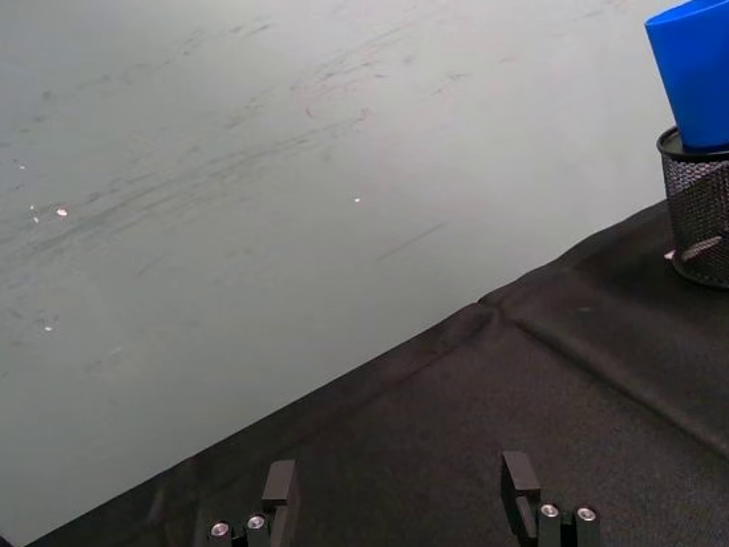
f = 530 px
far object the point at (187, 23) vs the point at (379, 360)	the point at (187, 23)
camera depth of the point at (727, 468)	24 centimeters
sensor-to-point at (574, 240) distance	85 centimeters
the point at (278, 19) camera range	61 centimeters
depth to the point at (154, 222)	63 centimeters
the point at (361, 449) depth	35 centimeters
